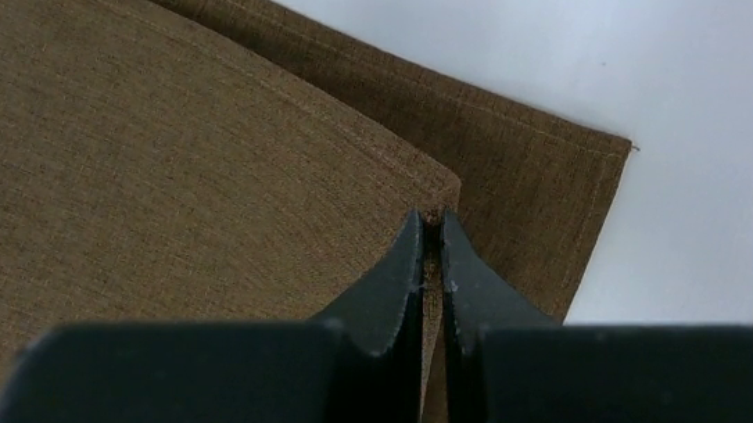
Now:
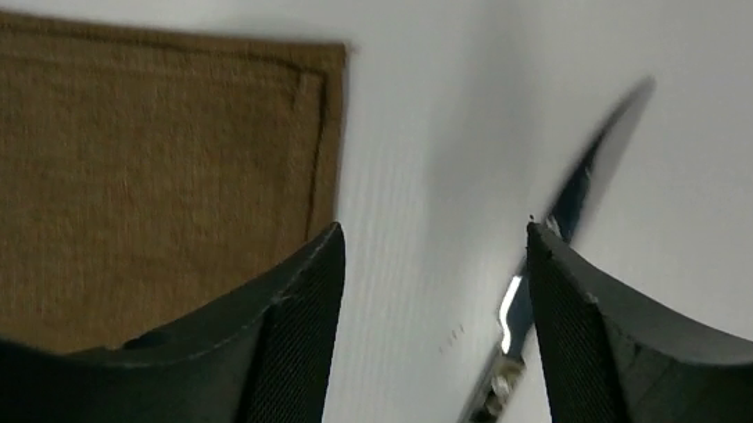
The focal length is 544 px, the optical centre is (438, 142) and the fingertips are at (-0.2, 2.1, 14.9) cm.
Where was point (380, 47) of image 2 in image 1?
[659, 152]
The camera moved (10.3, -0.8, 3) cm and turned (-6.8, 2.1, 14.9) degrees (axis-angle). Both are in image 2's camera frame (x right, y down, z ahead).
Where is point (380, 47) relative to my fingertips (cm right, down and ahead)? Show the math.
In image 1: (659, 152)
Lens distortion: small
Corrected for the turn = (659, 152) rotated by (6.8, -2.1, -14.9) degrees = (625, 34)
Shift in x = 625 − 380 = 245 px
Pixels from centre = 625 − 438 = 187 px
Depth = (focal length × move right − pixels from centre × move ahead) ÷ shift = (544 × 10.3 − 187 × 3) ÷ 245 = (5603.2 − 561) ÷ 245 = 5042.2 ÷ 245 = 20.6 cm
Right of the camera = (x − centre x) × depth ÷ focal length = (380 − 438) × 20.6 ÷ 544 = -2.2 cm
Down from the camera = (y − centre y) × depth ÷ focal length = (47 − 142) × 20.6 ÷ 544 = -3.6 cm
Offset = (right, down, depth) − fingertips = (-2.2, -3.6, 20.6) − (-0.2, 2.1, 14.9) = (-2.0, -5.7, 5.7) cm
Would closing now pinch that exact spot? no
